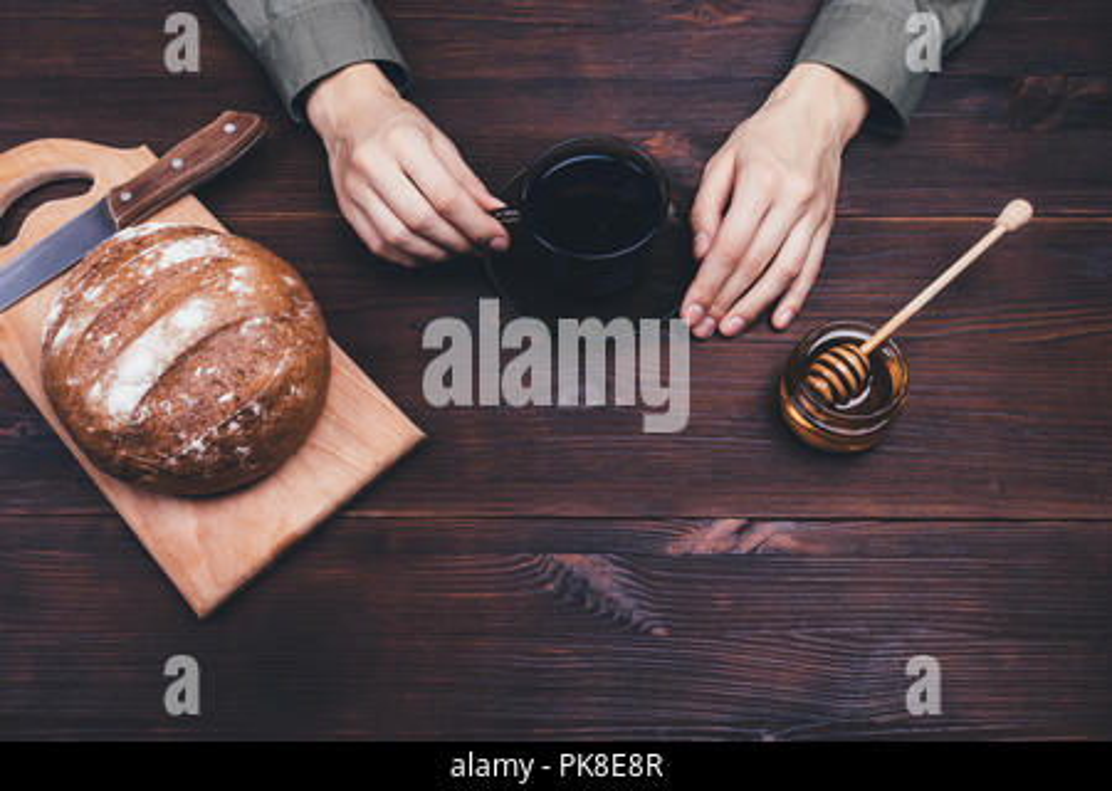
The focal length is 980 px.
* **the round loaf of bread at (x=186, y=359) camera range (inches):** 22.0
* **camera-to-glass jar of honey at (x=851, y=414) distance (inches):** 24.5
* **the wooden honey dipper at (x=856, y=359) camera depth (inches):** 23.9
